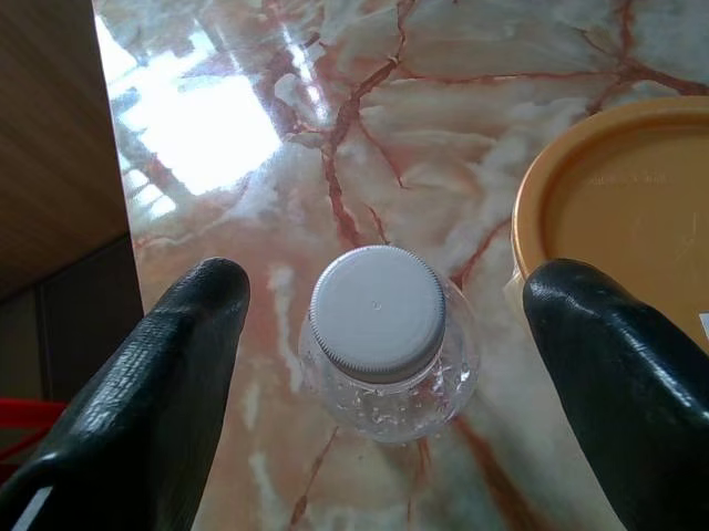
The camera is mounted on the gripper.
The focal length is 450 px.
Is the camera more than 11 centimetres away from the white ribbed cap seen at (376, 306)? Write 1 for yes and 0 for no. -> 0
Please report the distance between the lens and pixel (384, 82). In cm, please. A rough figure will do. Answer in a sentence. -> It's 31 centimetres away.
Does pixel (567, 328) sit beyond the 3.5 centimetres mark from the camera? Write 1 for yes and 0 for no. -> 1
